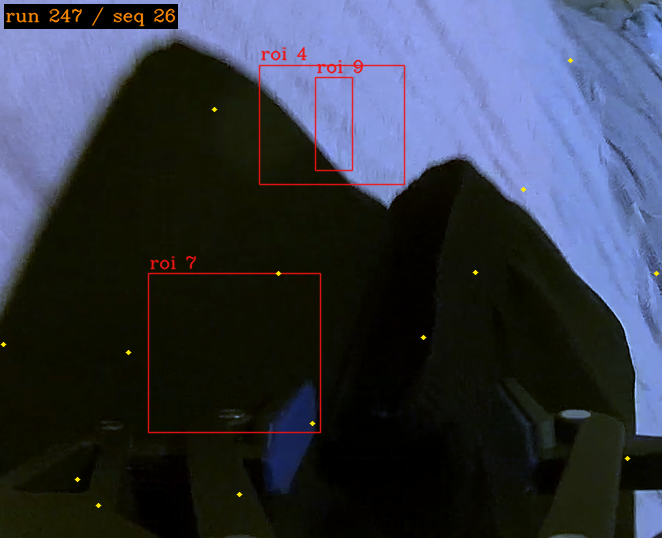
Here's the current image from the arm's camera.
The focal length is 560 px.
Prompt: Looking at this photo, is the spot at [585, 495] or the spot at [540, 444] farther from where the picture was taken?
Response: spot at [540, 444]

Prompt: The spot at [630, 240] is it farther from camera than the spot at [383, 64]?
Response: yes

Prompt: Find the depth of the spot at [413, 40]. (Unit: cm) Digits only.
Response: 41.5

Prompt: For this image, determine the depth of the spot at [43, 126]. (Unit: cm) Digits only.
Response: 15.1

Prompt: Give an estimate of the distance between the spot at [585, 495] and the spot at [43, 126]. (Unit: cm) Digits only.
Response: 16.8

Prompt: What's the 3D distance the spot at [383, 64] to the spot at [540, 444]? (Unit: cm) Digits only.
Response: 32.1

